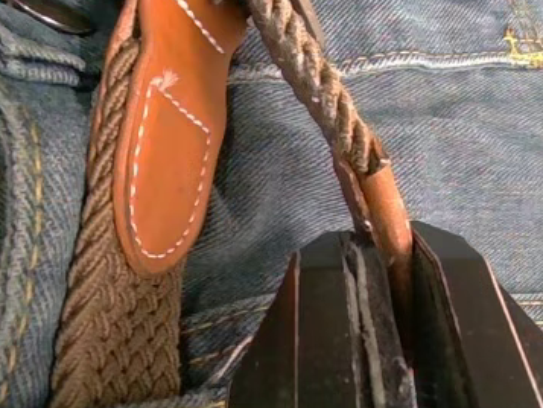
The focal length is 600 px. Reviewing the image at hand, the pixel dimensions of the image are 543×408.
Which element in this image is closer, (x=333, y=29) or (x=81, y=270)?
(x=81, y=270)

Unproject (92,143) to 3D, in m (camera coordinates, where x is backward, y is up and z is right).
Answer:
(-0.093, 0.009, -0.027)

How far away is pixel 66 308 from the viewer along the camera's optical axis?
88 mm

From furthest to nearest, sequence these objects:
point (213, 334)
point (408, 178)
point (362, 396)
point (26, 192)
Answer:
point (408, 178) > point (213, 334) > point (26, 192) > point (362, 396)

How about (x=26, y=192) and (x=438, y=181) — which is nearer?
(x=26, y=192)

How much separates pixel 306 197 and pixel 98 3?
0.185 feet

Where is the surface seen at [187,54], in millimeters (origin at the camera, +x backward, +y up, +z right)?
(-103, 25, -14)

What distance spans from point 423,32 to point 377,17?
15 millimetres

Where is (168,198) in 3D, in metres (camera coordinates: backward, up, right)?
(-0.101, 0.001, -0.017)

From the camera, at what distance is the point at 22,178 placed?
0.087 meters

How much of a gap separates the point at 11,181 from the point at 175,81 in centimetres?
3.0

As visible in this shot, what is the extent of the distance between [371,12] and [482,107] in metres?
0.043

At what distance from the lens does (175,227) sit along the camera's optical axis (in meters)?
0.103

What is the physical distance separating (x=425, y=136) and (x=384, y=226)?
79 millimetres

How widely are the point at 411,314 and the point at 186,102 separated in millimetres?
52

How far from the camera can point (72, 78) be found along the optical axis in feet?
0.340

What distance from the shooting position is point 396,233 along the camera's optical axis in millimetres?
84

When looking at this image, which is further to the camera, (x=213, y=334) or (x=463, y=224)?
(x=463, y=224)

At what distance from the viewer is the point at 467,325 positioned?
66mm

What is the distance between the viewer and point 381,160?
0.087 meters

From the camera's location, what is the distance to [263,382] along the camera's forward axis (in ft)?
0.209

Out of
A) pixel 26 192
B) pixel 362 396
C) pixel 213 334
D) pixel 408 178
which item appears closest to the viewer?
pixel 362 396

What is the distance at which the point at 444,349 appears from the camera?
2.59 inches
